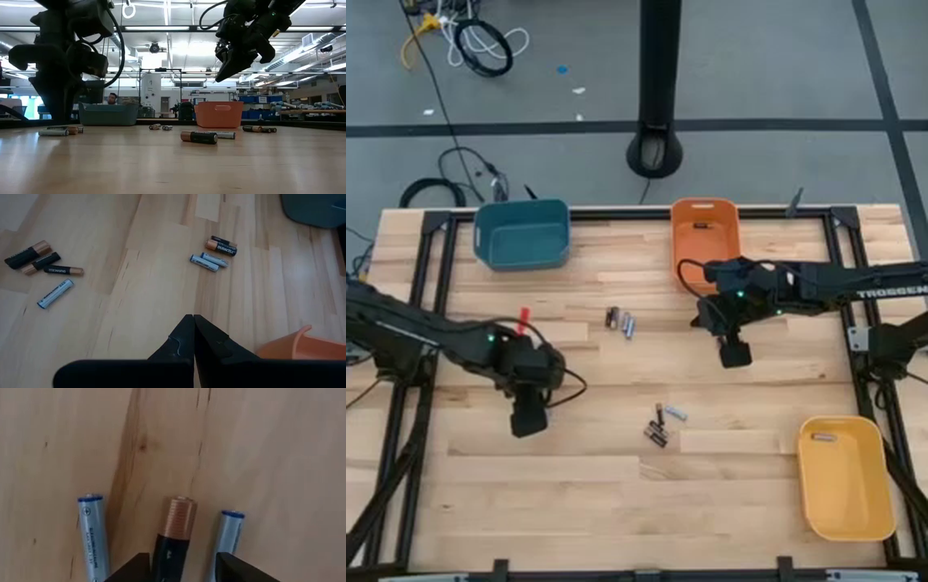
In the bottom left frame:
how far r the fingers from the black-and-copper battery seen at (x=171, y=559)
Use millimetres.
6 millimeters
